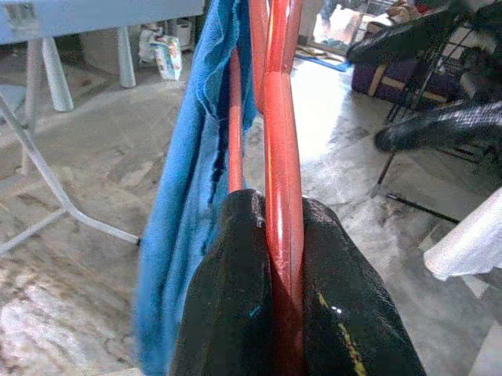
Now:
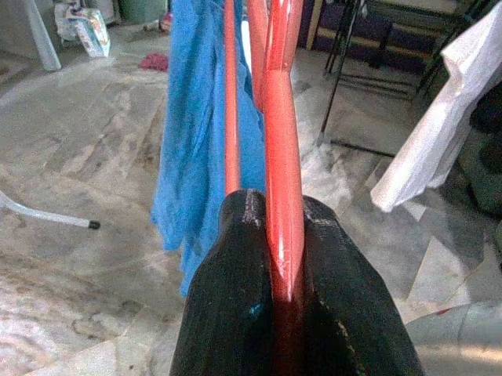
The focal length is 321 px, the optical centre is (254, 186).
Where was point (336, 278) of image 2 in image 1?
on the gripper
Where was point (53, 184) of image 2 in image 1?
[111, 195]
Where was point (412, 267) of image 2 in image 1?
[469, 352]
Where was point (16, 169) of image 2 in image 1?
[80, 175]
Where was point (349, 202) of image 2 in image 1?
[401, 263]
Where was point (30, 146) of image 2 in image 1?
[97, 154]
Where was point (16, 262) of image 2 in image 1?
[65, 266]
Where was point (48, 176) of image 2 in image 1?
[107, 186]
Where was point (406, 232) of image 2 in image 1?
[464, 309]
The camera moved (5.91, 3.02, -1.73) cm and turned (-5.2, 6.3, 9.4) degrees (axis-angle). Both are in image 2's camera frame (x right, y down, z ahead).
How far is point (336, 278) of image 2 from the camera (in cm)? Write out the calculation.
In image 1: it moves with the camera, so can't triangulate
Depth by eye ~ 5.9 cm
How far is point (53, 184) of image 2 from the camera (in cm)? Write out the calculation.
In image 1: (111, 195)
Lens distortion: small
Without the rotation = (111, 195) rotated by (5.2, -6.3, -9.4) degrees = (68, 193)
Shift in x = 68 - 53 = 15 px
Pixels from centre = 68 - 254 = -186 px
Depth = (focal length * move right - pixels from centre * move ahead) / shift = (321 * 5.91 - (-186) * (-1.73)) / 15 = (1897.11 - 321.78) / 15 = 1575.33 / 15 = 105.0 cm
